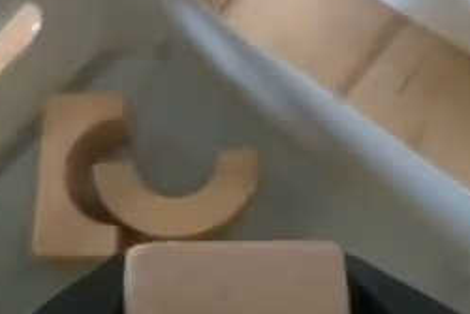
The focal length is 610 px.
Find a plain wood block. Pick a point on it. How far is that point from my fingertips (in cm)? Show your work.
Where the fingertips would meet: at (243, 285), depth ~ 11.0 cm
Plain wood block: at (234, 299), depth ~ 8.7 cm
Ahead = object depth - fingertip depth = 8.7 - 11.0 = -2.3 cm
Right of the fingertips ~ -0.3 cm
Down from the fingertips ~ -0.2 cm
Total distance = sqrt(ahead**2 + right**2 + down**2) = sqrt((-2.3)**2 + (-0.3)**2 + (-0.2)**2) = 2.3 cm
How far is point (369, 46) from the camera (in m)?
0.261
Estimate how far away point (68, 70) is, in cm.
24.2
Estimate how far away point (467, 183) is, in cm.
23.9
